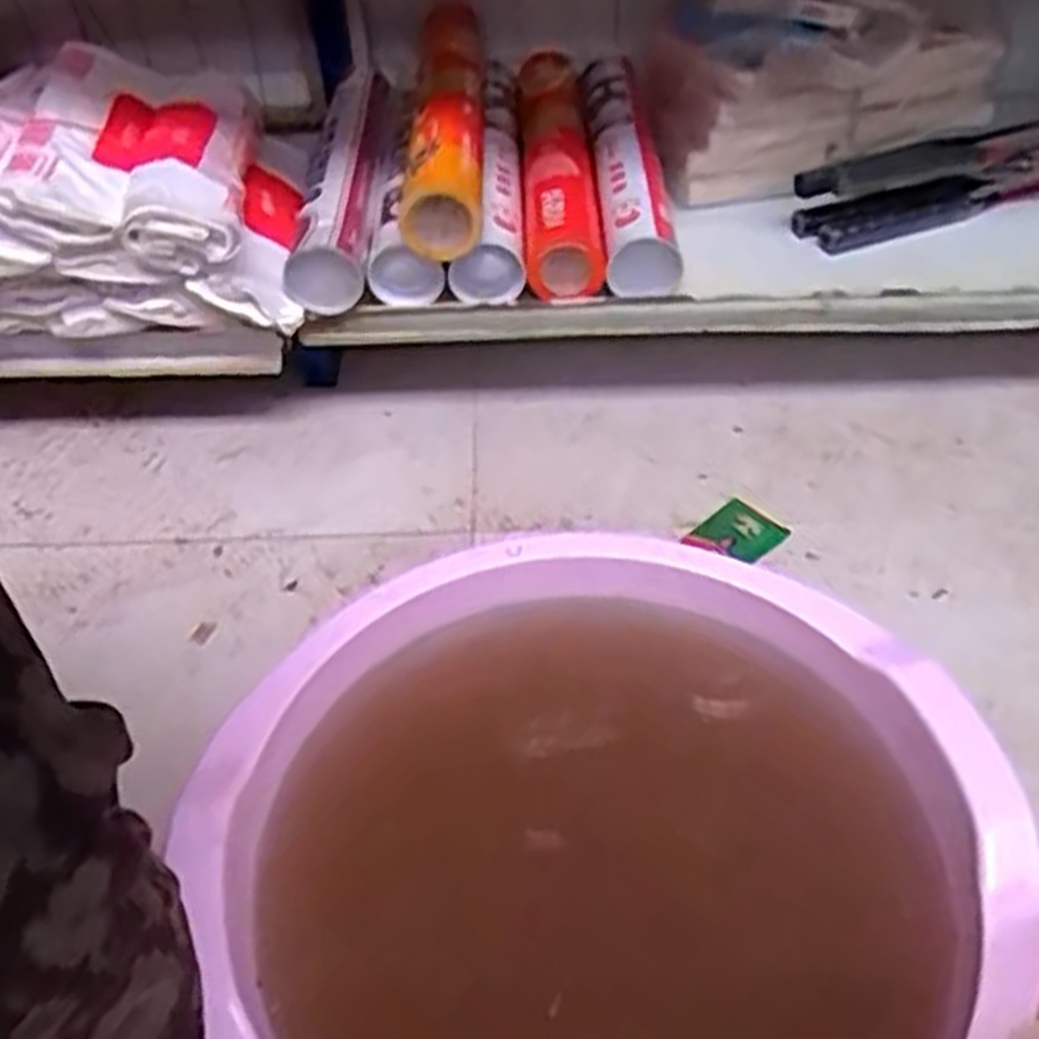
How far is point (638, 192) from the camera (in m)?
0.930
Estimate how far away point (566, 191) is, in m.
0.937
